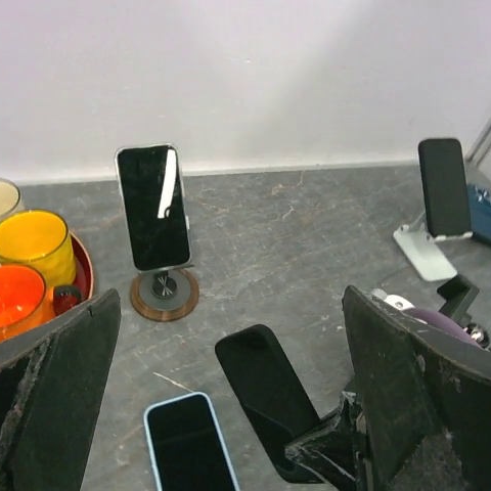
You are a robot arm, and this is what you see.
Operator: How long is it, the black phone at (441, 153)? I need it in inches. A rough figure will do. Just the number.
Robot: 6
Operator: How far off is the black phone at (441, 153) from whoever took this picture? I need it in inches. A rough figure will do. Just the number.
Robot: 24
